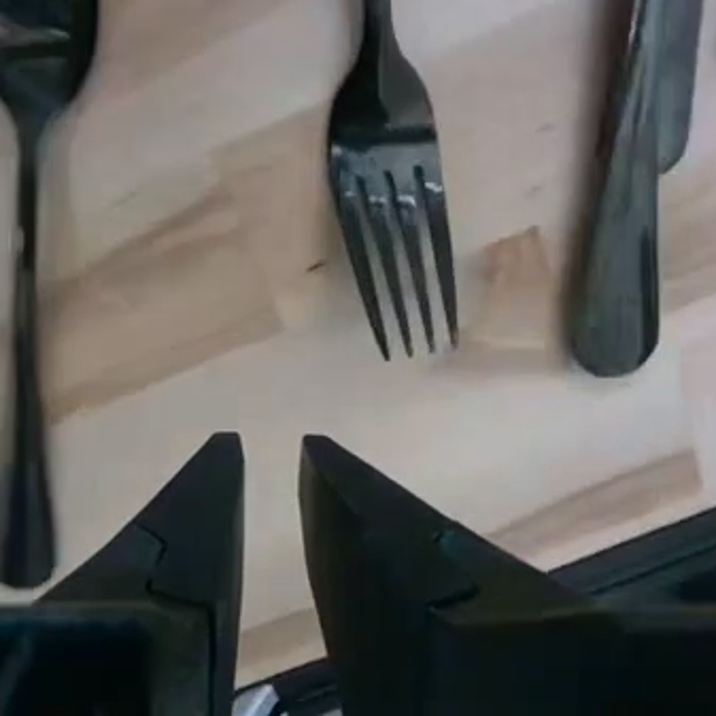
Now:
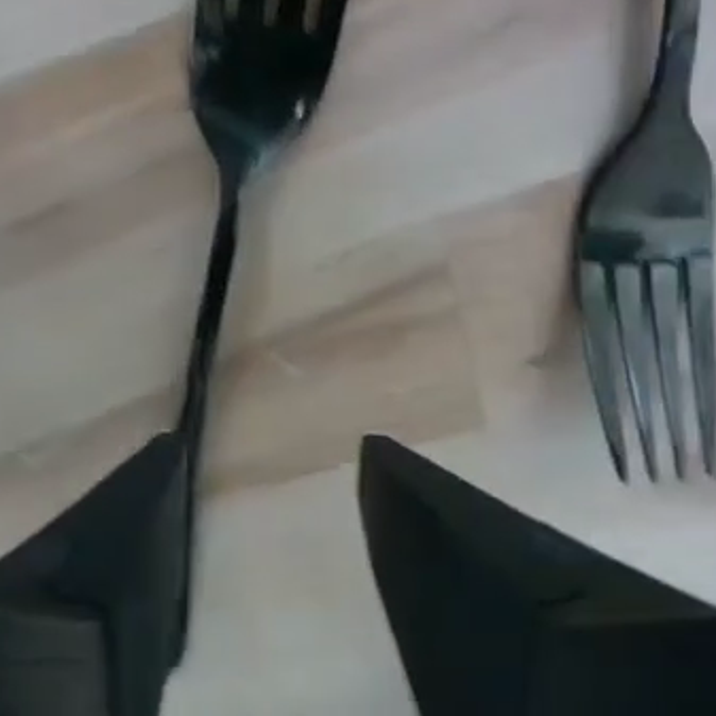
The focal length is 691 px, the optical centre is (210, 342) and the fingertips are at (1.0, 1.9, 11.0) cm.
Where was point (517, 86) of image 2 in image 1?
[259, 33]
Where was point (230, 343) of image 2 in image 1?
[47, 281]
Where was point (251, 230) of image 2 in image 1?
[51, 176]
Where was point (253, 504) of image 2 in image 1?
[92, 424]
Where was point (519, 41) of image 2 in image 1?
out of view
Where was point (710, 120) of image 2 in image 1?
[418, 53]
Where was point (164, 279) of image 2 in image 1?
out of view
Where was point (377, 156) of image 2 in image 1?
[150, 102]
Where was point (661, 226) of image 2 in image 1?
[394, 144]
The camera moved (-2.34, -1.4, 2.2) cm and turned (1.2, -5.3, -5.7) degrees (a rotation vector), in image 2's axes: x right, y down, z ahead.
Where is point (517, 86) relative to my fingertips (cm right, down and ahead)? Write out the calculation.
Same point in image 1: (259, 33)
Lens distortion: small
Without the rotation = (259, 33) rotated by (-1.2, 5.3, 5.7) degrees = (353, 56)
Shift in x = 353 - 517 = -164 px
Pixels from centre = 353 - 210 = 143 px
Depth = (focal length * move right - pixels from centre * move ahead) / shift = (691 * (-2.34) - 143 * 2.2) / (-164) = (-1616.94 - 314.6) / (-164) = -1931.54 / (-164) = 11.8 cm
Right of the camera = (x - centre x) * depth / focal length = (517 - 210) * 11.8 / 691 = 5.2 cm
Down from the camera = (y - centre y) * depth / focal length = (86 - 342) * 11.8 / 691 = -4.4 cm
Offset = (right, down, depth) - fingertips = (5.2, -4.4, 11.8) - (1.0, 1.9, 11.0) = (4.2, -6.3, 0.8) cm
Would the fingertips close on that exact spot? no
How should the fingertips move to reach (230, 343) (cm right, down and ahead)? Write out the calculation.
Same point in image 1: (47, 281)
Lens distortion: small
Without the rotation = (47, 281) rotated by (-1.2, 5.3, 5.7) degrees = (119, 284)
Shift in x = 119 - 230 = -111 px
Pixels from centre = 119 - 210 = -91 px
Depth = (focal length * move right - pixels from centre * move ahead) / shift = (691 * (-2.34) - (-91) * 2.2) / (-111) = (-1616.94 - (-200.2)) / (-111) = -1416.74 / (-111) = 12.8 cm
Right of the camera = (x - centre x) * depth / focal length = (230 - 210) * 12.8 / 691 = 0.4 cm
Down from the camera = (y - centre y) * depth / focal length = (343 - 342) * 12.8 / 691 = 0.0 cm
Offset = (right, down, depth) - fingertips = (0.4, 0.0, 12.8) - (1.0, 1.9, 11.0) = (-0.6, -1.9, 1.8) cm
Would the fingertips close on that exact spot? no
